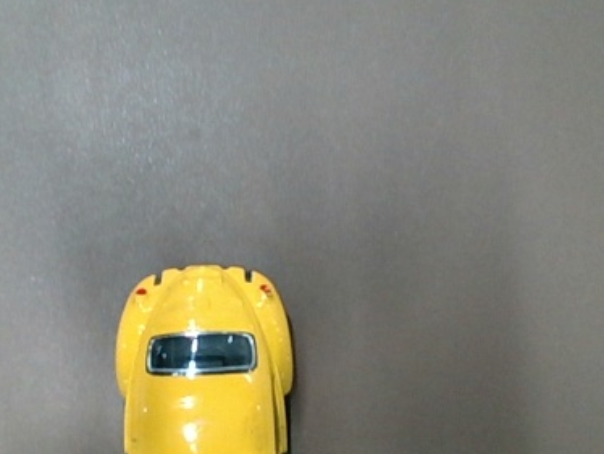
Query: Tell me the distance from the viewpoint to the surface at [36, 399]. (Unit: centimetres) Digits only.
Result: 17.2
Query: If I'm looking through this camera, how far away is the surface at [449, 385]? (Unit: centimetres) Digits only.
Result: 18.5
Query: Depth of the surface at [33, 117] from the viewer? (Unit: centimetres) Digits only.
Result: 17.4
Query: Depth difference? the surface at [598, 76] vs. the surface at [192, 291]. (Unit: centimetres) Digits only.
Result: 4.6
Query: does the surface at [152, 139] exceed 8.1 centimeters in distance from the camera
Result: yes
